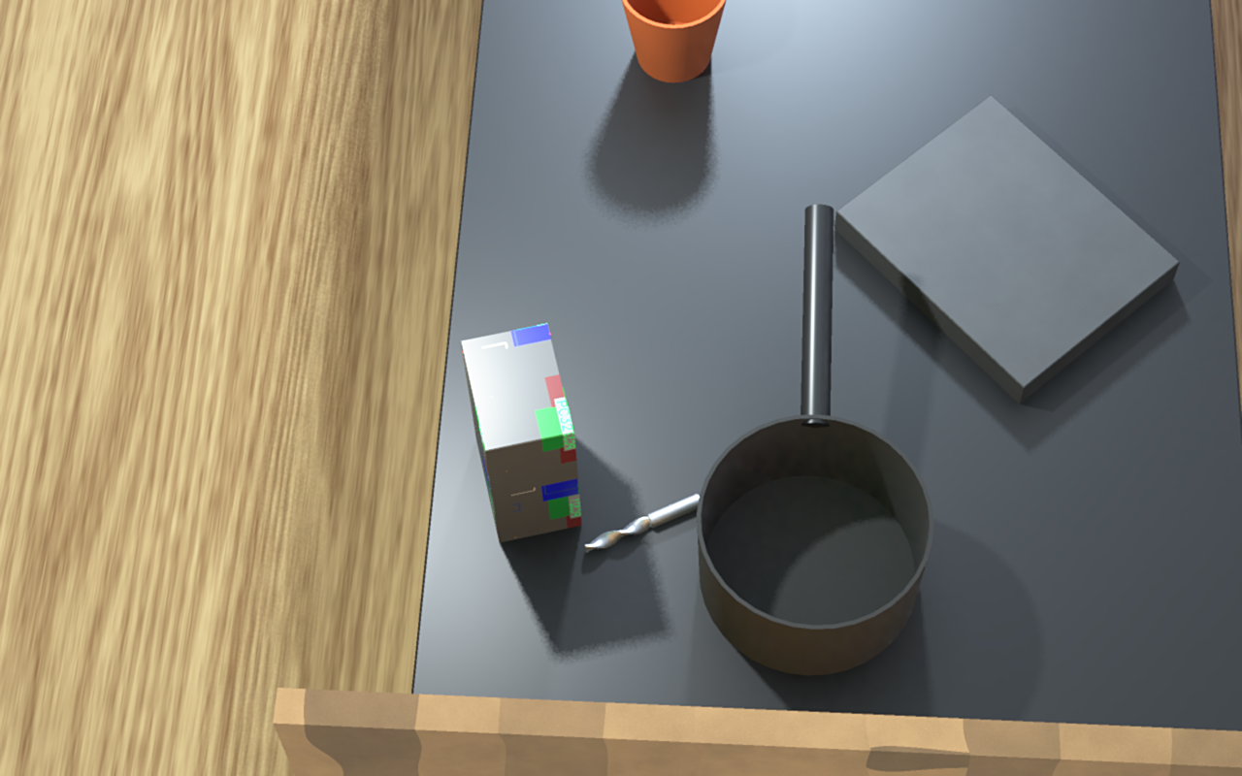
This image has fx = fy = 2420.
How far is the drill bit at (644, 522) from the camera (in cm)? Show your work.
True size ≈ 9.3 cm
Opposite edges: (585, 548), (698, 500)
Size in pixels = √((698 − 585)² + (548 − 500)²) = 123 px
Depth = focal length × true size ÷ size in pixels = 2420 × 9.3 ÷ 123 = 183.0 cm
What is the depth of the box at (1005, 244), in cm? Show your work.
True size ≈ 21.7 cm
Opposite edges: (911, 154), (1102, 336)
Size in pixels = √((1102 − 911)² + (336 − 154)²) = 264 px
Depth = focal length × true size ÷ size in pixels = 2420 × 21.7 ÷ 264 = 198.9 cm
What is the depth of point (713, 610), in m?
1.779
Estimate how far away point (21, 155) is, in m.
2.919
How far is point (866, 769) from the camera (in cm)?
129.4
